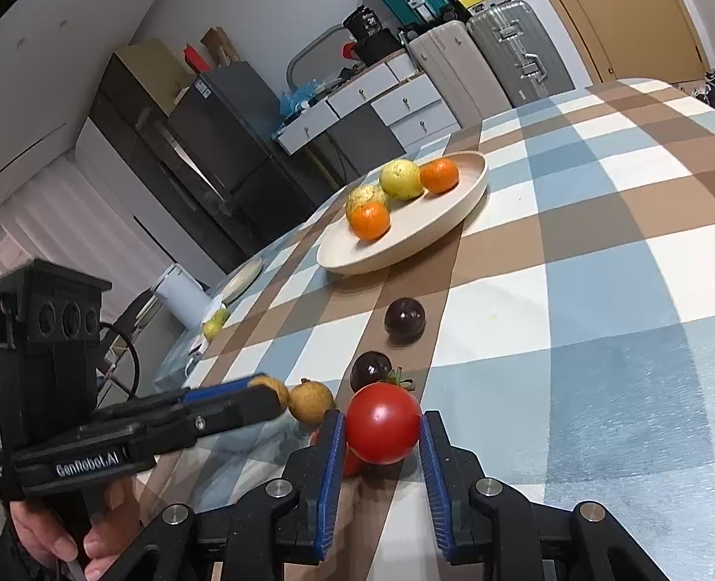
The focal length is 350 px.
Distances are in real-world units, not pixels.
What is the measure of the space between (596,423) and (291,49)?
2.765 m

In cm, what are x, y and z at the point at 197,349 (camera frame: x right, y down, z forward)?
(-43.4, 14.6, 85.3)

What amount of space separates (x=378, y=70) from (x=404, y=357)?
6.373 feet

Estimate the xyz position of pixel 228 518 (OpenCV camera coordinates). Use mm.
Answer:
(-32, 53, 66)

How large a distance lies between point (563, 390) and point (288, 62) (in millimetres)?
2761

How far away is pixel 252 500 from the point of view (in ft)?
0.221

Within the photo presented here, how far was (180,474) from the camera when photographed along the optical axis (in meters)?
0.274

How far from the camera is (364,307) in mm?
290

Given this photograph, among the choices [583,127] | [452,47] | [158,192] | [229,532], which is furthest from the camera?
[158,192]

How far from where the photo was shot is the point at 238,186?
8.146 feet

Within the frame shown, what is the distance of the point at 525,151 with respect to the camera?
1.143 feet

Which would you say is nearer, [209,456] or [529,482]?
[529,482]

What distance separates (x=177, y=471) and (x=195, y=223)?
309.7 centimetres

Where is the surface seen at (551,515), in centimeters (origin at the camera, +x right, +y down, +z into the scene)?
(4.6, 5.2, 6.0)

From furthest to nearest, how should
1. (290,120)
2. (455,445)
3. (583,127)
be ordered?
(290,120) > (583,127) > (455,445)

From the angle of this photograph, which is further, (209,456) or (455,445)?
(209,456)

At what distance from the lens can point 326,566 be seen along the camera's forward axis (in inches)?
4.84

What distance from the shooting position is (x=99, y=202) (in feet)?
9.336

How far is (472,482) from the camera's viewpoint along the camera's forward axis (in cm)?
7.5

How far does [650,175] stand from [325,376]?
29.7cm

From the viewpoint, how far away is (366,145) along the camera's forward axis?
241.8cm

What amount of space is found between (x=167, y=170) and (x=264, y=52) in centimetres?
129.9

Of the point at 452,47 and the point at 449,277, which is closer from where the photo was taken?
the point at 449,277
